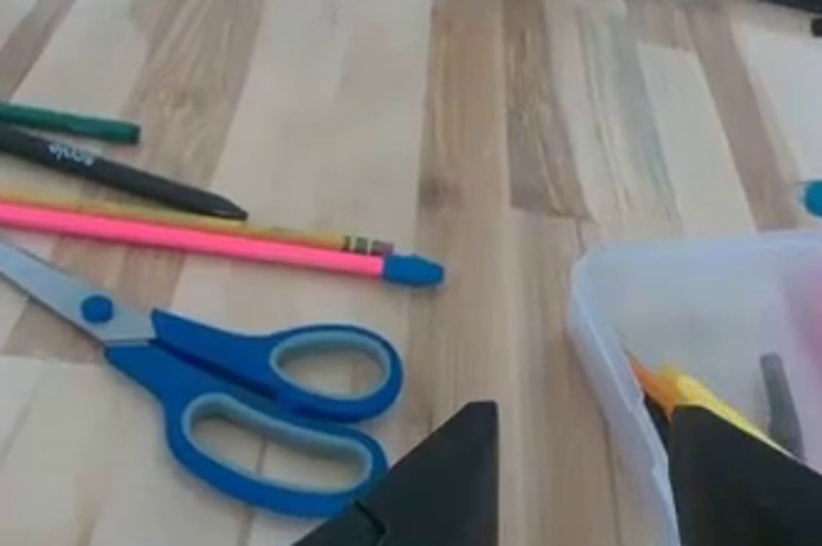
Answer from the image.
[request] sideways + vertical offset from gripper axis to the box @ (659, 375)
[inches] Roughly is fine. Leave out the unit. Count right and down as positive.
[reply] [2, 3]
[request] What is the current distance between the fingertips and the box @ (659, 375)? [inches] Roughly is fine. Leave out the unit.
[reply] 8
